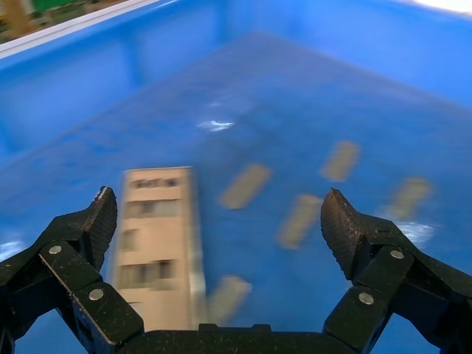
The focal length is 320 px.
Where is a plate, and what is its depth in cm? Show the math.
Position in the image: (156, 236)
Opposite edges: (115, 251), (199, 247)
Size in pixels = √((199 - 115)² + (251 - 247)²) = 84 px
Physical size ≈ 4.8 cm
Depth = focal length · physical size / size in pixels = 320 · 4.8 / 84 = 18.3 cm
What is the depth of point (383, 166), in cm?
23.5
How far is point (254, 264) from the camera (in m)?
0.185
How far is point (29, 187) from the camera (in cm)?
22.6
